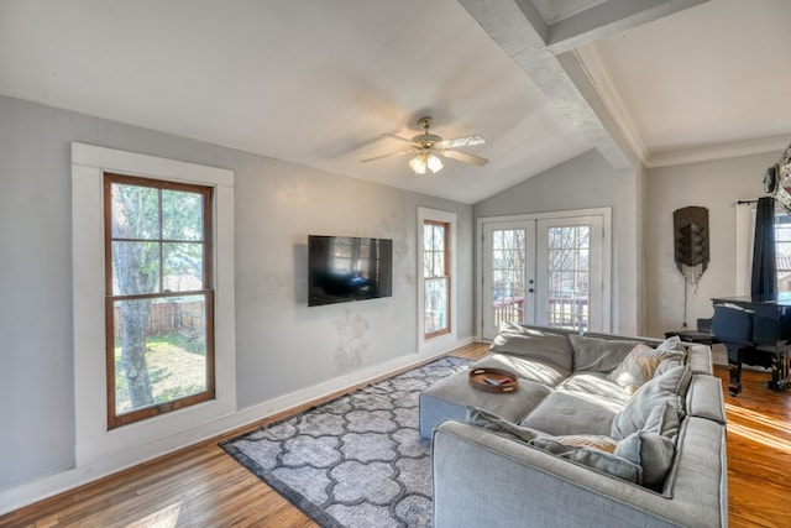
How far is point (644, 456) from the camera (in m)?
1.190
